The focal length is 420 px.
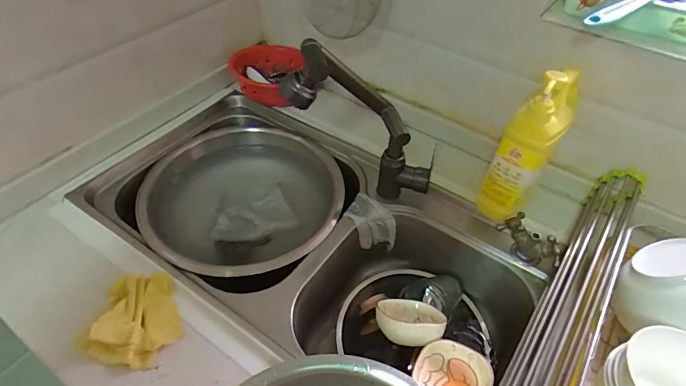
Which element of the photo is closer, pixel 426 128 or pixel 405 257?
pixel 405 257

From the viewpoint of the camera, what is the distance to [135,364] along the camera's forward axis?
507 millimetres

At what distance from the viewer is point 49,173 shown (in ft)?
2.24

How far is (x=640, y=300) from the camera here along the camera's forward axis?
1.563 feet

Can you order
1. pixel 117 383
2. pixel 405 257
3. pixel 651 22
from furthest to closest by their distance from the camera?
pixel 405 257, pixel 651 22, pixel 117 383

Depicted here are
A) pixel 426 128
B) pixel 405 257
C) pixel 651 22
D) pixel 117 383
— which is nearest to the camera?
pixel 117 383

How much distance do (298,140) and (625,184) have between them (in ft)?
1.86

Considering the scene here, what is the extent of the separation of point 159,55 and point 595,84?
0.74m

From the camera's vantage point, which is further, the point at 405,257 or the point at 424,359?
the point at 405,257

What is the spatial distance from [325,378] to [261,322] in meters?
0.18

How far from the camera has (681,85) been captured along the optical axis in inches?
22.64

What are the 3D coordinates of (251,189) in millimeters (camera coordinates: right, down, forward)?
(-179, -7, 816)

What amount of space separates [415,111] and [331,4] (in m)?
0.26

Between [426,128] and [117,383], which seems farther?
[426,128]

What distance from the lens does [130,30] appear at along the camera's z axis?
715 millimetres

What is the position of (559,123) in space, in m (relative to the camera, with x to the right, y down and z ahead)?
(0.294, -0.094, 0.567)

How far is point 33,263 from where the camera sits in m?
0.61

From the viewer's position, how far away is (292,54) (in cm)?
87.2

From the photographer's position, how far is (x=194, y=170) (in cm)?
80.7

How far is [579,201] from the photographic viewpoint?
714mm

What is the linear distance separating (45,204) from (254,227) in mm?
345

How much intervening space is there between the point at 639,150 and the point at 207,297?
26.95 inches

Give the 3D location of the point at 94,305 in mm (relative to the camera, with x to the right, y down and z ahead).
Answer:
(-333, 151, 559)
